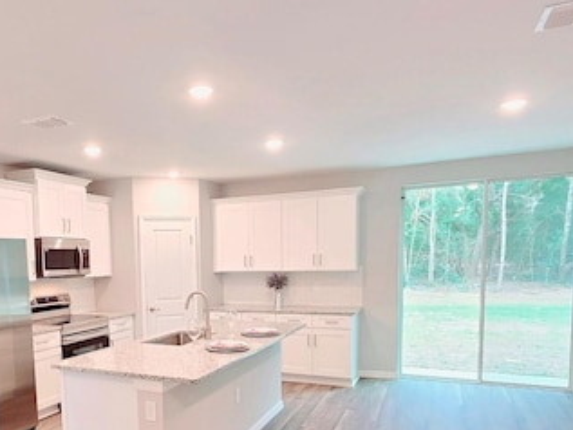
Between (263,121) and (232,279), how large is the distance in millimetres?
3434

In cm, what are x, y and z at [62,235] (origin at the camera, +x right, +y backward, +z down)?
(-247, -496, 22)

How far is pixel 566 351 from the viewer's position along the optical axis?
596 cm

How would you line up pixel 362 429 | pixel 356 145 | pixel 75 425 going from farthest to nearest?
1. pixel 356 145
2. pixel 362 429
3. pixel 75 425

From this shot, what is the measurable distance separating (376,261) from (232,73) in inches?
159

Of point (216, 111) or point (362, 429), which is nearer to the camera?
point (216, 111)

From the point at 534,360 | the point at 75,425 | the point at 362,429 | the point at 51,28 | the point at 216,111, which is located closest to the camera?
the point at 51,28

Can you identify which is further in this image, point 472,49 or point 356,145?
point 356,145

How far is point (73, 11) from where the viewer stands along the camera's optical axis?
2.09 meters

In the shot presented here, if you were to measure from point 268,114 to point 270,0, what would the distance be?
1610mm

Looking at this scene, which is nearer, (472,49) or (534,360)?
(472,49)

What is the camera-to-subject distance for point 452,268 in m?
6.29

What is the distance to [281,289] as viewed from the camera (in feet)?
21.9

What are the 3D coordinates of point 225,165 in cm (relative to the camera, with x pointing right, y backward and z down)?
(-74, -560, -52)

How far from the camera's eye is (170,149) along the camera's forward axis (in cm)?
465

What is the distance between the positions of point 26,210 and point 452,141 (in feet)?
14.0

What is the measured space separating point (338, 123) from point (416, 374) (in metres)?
3.69

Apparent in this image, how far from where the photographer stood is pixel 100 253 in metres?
5.67

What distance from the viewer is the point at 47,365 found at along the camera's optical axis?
4207 millimetres

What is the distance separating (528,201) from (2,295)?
5.70m

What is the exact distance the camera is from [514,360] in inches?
240

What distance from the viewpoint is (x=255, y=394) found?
408cm

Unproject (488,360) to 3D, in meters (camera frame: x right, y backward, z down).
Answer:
(2.39, -6.14, 1.82)
